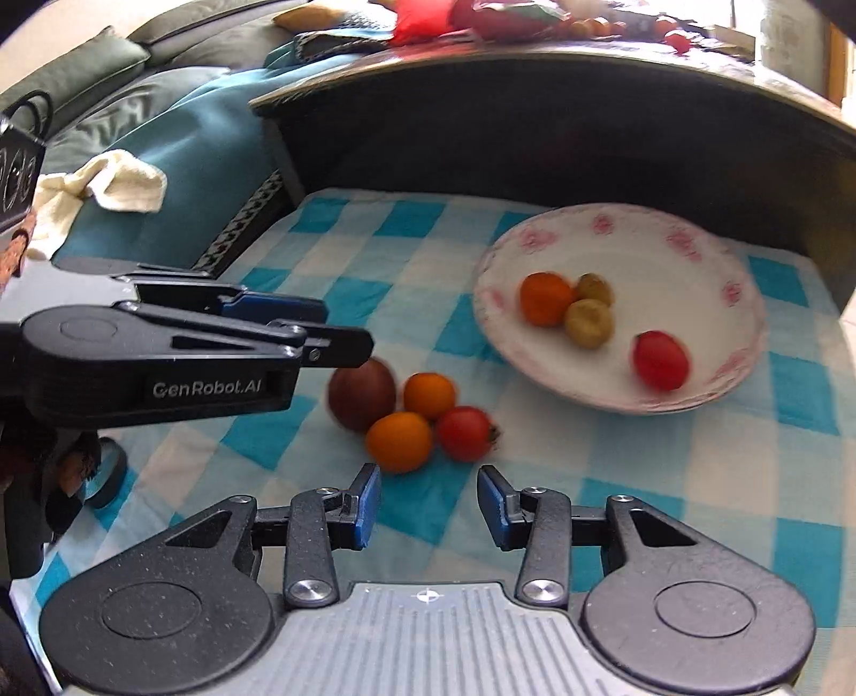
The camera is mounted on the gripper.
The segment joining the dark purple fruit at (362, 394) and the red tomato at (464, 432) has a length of 6 cm.
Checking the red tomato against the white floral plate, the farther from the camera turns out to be the white floral plate.
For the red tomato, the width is 3 cm.
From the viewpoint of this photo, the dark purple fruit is 21 cm away.
